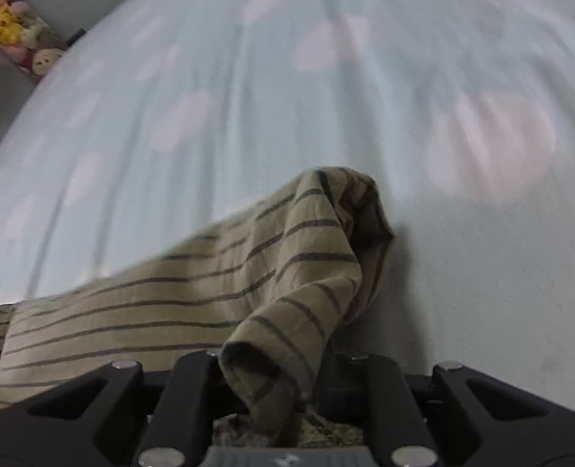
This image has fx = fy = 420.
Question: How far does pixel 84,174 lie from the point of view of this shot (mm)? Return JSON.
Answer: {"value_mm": 429}

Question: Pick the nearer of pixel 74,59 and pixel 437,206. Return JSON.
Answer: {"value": "pixel 437,206"}

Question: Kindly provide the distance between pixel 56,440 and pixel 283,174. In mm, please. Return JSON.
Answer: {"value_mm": 213}

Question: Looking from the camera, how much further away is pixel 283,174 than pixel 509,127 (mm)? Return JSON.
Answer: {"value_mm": 68}

